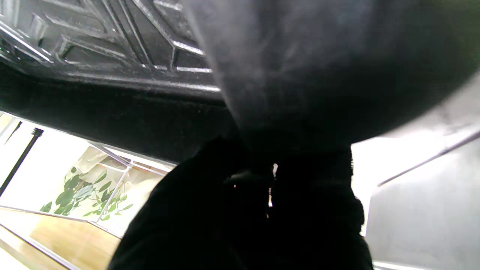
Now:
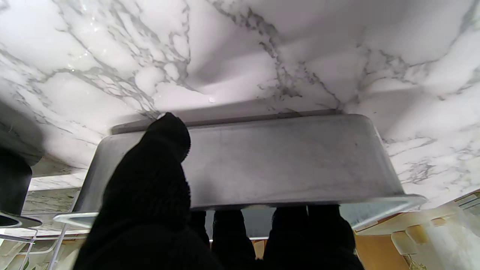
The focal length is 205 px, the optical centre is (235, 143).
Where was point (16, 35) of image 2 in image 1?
out of view
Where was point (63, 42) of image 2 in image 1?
out of view
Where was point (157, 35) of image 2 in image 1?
out of view
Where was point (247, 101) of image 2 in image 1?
out of view
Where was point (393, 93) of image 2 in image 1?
out of view
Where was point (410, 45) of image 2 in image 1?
out of view
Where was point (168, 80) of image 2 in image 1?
out of view
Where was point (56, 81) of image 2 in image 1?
out of view
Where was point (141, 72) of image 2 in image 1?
out of view
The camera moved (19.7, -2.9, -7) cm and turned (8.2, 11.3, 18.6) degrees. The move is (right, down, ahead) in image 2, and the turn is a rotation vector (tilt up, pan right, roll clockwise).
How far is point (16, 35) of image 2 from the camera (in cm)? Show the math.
In image 1: out of view, so can't triangulate
Depth by eye ≈ 9.9 cm
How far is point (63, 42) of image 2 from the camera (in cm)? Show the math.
In image 1: out of view, so can't triangulate
Depth by eye ≈ 10.4 cm
